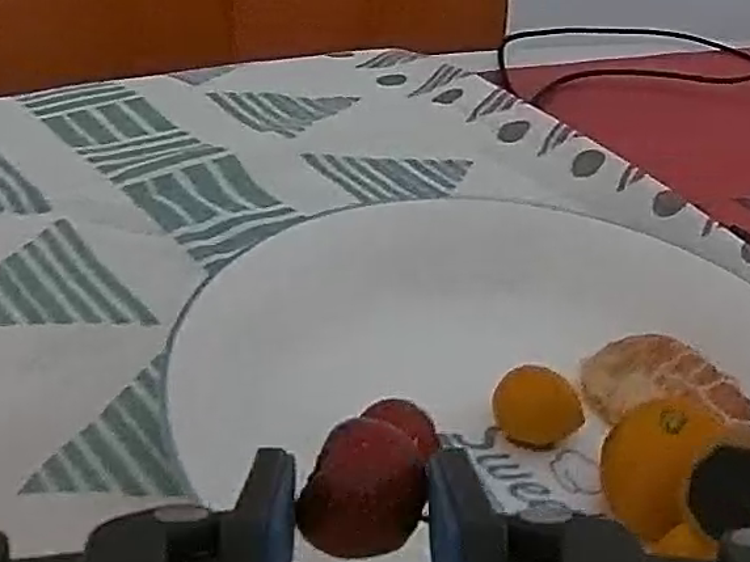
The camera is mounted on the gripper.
the depth move for the small red fruit at (365, 491) to reach the orange at (540, 409), relative to the camera, is farther
Looking at the image, the plate at (416, 296) is positioned relative to the orange at (540, 409) in this vertical direction: up.
The photo shows the plate at (416, 296), relative to the orange at (540, 409), on the left.
Vertical direction of the small red fruit at (365, 491) from the plate at (416, 296) in the frame: down
Measured against the small red fruit at (365, 491), the orange at (540, 409) falls to the right in the image.
the depth move for the plate at (416, 296) to reach the small red fruit at (365, 491), relative to the camera, is closer
